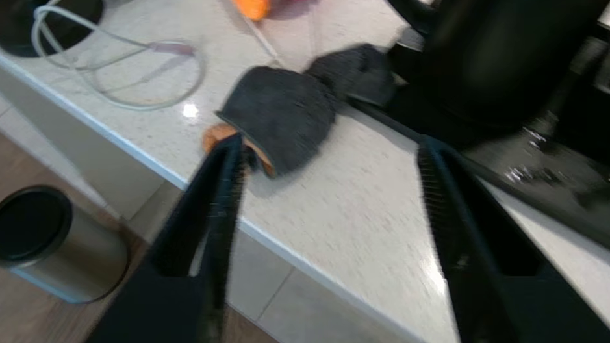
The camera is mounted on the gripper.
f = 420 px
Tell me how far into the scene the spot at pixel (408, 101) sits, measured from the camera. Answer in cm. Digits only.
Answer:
42.0
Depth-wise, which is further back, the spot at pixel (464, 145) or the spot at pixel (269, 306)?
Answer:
spot at pixel (269, 306)
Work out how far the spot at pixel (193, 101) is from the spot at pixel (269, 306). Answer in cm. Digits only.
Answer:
81.6
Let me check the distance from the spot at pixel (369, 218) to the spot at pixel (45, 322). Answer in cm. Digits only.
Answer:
115.0
